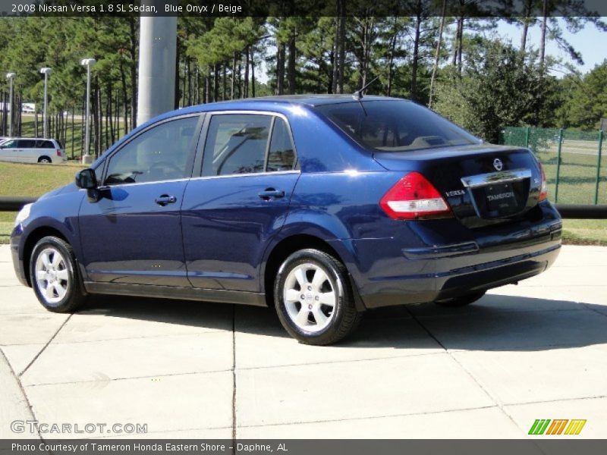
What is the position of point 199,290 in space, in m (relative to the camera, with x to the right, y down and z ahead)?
(-0.79, 0.47, 6.59)

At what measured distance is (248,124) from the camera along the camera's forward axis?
6.43 meters

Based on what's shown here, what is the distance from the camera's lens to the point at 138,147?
718 cm

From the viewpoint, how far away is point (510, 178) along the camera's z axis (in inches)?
233

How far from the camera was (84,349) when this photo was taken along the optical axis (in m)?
6.27

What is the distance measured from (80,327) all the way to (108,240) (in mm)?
731

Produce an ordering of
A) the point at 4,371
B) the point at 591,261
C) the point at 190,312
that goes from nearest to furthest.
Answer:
1. the point at 4,371
2. the point at 190,312
3. the point at 591,261

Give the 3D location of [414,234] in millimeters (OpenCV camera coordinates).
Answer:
(693, 45, 5441)

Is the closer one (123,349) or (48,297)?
(123,349)

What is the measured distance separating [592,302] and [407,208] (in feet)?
8.87

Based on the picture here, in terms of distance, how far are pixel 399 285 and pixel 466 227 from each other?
57 cm

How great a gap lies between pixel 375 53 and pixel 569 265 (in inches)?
2410

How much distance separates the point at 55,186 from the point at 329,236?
99.9 ft

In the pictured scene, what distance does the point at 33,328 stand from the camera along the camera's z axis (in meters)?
6.98

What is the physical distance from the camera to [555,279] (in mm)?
8570

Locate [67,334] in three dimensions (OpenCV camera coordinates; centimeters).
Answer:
(-184, 83, 679)

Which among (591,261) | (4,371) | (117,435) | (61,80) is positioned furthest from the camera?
(61,80)

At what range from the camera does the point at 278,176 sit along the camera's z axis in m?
6.10

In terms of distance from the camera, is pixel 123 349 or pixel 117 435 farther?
pixel 123 349

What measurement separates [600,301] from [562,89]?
104ft

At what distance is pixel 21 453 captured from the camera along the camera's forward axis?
420cm

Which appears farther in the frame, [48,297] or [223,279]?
[48,297]

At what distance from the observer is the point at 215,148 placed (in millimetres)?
6602
